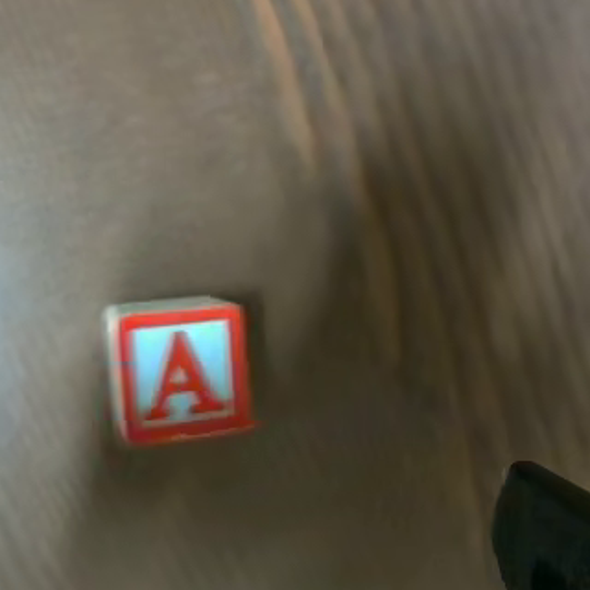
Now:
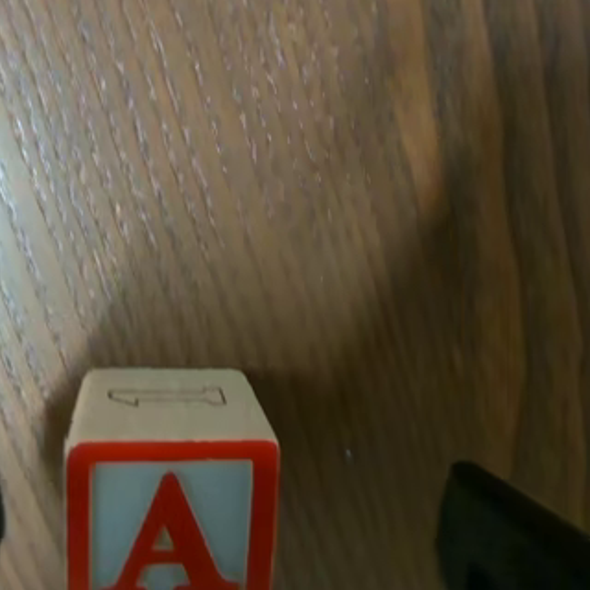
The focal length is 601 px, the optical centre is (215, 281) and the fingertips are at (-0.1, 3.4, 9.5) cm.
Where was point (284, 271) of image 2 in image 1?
[230, 227]
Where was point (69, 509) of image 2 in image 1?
[120, 362]
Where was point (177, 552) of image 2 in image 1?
[188, 383]
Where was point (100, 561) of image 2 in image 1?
[141, 394]
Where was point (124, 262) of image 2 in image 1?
[126, 230]
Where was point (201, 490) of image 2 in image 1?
[198, 341]
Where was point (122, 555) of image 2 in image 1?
[155, 388]
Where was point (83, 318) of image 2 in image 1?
[102, 271]
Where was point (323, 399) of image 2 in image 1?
[264, 311]
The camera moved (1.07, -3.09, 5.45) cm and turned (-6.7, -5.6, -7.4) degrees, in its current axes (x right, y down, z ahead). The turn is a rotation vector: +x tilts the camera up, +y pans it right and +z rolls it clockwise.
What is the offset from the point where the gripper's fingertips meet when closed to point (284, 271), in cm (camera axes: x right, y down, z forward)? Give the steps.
Match in image 1: (230, 227)
Lens distortion: small
Without the rotation = (230, 227) rotated by (6.7, 5.6, 7.4) degrees = (301, 161)
Shift in y = 161 - 271 = -110 px
Pixels from centre = 161 - 281 = -120 px
Depth = (focal length · move down - pixels from centre · move ahead) / shift = (601 · (-3.09) - (-120) · 5.45) / (-110) = (-1857.09 - (-654)) / (-110) = -1203.09 / (-110) = 10.9 cm
Right of the camera = (x - centre x) · depth / focal length = (284 - 215) · 10.9 / 601 = 1.3 cm
Down from the camera = (y - centre y) · depth / focal length = (271 - 281) · 10.9 / 601 = -0.2 cm
Offset = (right, down, depth) - fingertips = (1.3, -0.2, 10.9) - (-0.1, 3.4, 9.5) = (1.4, -3.6, 1.4) cm
Would the fingertips close on that exact spot? no
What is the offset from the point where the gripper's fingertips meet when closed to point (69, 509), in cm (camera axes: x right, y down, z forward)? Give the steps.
Match in image 1: (120, 362)
Lens distortion: small
Without the rotation = (120, 362) rotated by (6.7, 5.6, 7.4) degrees = (175, 282)
Shift in y = 282 - 509 = -227 px
Pixels from centre = 282 - 281 = 1 px
Depth = (focal length · move down - pixels from centre · move ahead) / shift = (601 · (-3.09) - 1 · 5.45) / (-227) = (-1857.09 - 5.45) / (-227) = -1862.54 / (-227) = 8.2 cm
Right of the camera = (x - centre x) · depth / focal length = (69 - 215) · 8.2 / 601 = -2.0 cm
Down from the camera = (y - centre y) · depth / focal length = (509 - 281) · 8.2 / 601 = 3.1 cm
Offset = (right, down, depth) - fingertips = (-2.0, 3.1, 8.2) - (-0.1, 3.4, 9.5) = (-1.9, -0.3, -1.3) cm
Would the fingertips close on that exact spot? yes
